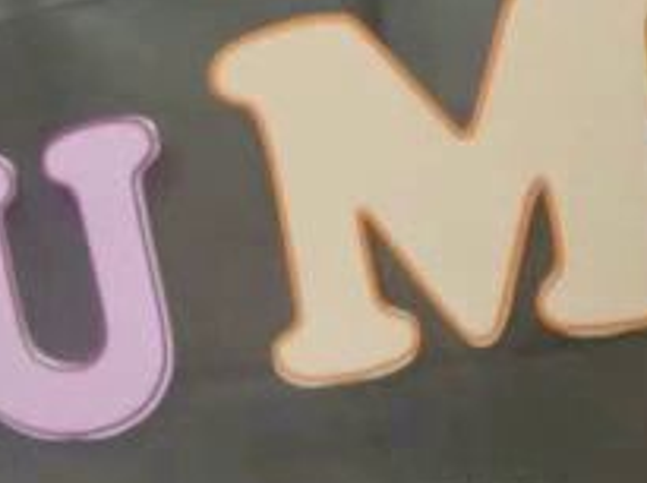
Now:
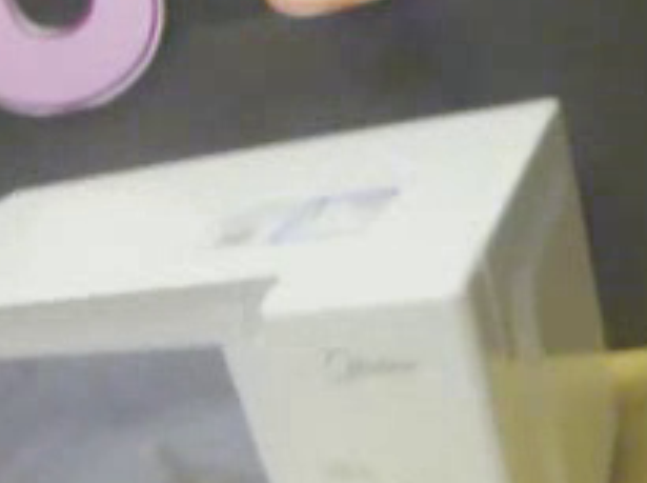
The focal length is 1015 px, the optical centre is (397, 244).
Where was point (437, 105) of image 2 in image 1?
[427, 482]
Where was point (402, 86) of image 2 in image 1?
[392, 452]
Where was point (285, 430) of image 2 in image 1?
out of view
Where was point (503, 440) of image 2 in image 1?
out of view
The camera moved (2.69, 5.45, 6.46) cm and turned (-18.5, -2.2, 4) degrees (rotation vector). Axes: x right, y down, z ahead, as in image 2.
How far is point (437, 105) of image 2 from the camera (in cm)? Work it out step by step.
Match in image 1: (427, 482)
Lens distortion: too large to triangulate
Depth ≈ 72.6 cm
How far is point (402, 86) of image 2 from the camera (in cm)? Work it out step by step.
Match in image 1: (392, 452)
Lens distortion: too large to triangulate
Depth ≈ 72.8 cm
